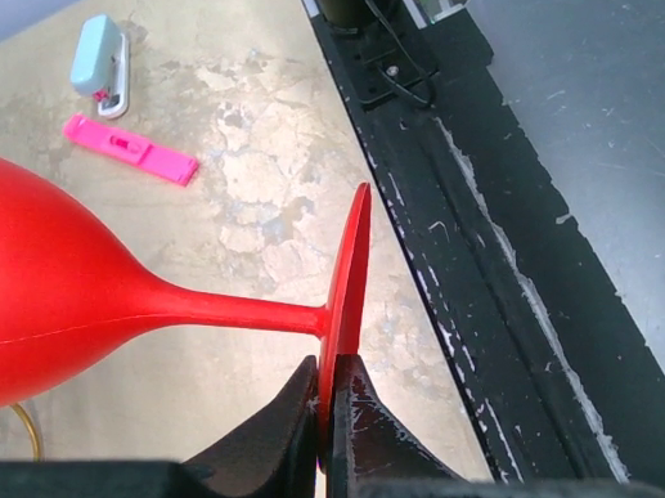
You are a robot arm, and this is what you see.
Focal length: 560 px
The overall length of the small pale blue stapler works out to 9.7 centimetres.
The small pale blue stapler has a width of 5.3 centimetres.
